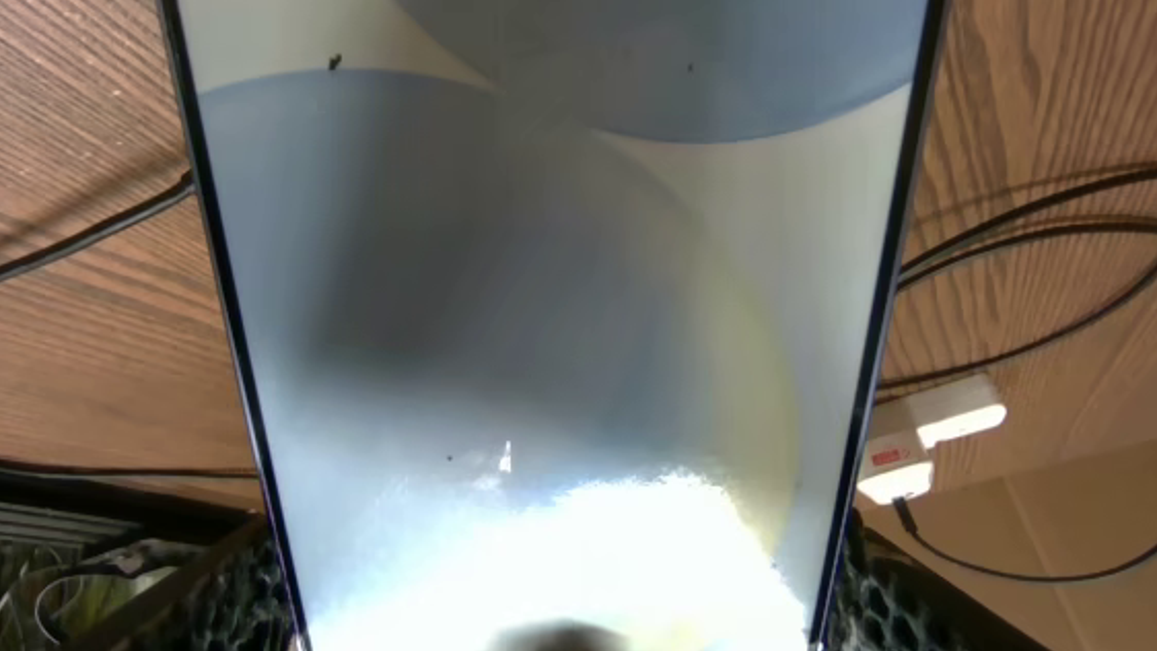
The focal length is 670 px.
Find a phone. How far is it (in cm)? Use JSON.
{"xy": [556, 151], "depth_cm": 6.6}
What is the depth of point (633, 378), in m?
0.07
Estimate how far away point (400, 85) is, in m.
0.06
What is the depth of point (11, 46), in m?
0.15
